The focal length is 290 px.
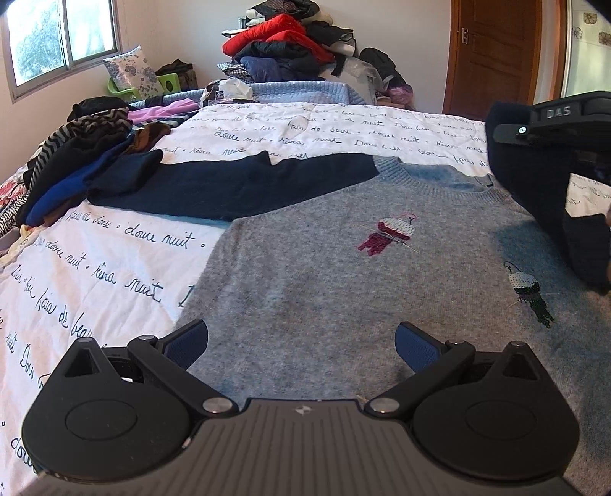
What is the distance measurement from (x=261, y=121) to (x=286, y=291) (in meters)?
0.457

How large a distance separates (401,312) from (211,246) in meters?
0.183

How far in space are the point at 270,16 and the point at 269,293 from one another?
198.7 cm

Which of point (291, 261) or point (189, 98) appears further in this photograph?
point (189, 98)

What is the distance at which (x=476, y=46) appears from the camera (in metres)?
1.531

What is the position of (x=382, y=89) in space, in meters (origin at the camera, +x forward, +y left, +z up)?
(1.774, -0.598, 1.224)

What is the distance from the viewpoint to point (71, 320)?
0.197 meters

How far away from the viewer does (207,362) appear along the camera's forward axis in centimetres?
17.5

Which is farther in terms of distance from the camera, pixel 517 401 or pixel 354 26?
pixel 354 26

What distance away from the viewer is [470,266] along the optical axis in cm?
22.3

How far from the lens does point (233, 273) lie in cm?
23.2

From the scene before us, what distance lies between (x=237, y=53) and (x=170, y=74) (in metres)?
0.678

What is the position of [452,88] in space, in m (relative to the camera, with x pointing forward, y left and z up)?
(1.859, -1.291, 1.427)

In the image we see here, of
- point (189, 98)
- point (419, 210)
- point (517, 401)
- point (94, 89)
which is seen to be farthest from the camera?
point (94, 89)

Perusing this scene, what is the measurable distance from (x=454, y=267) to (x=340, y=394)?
0.491 ft

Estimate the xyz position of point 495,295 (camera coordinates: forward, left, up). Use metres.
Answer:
(0.198, -0.165, -0.034)

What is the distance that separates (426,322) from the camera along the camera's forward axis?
18.8 centimetres

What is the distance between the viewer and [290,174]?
13.46 inches

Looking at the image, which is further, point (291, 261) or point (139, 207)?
point (139, 207)

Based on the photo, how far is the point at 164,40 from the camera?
194.7 cm

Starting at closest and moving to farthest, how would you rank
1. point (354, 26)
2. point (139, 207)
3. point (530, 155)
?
point (530, 155) < point (139, 207) < point (354, 26)

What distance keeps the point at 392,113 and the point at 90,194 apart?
2.065 feet

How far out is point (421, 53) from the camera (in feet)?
5.749
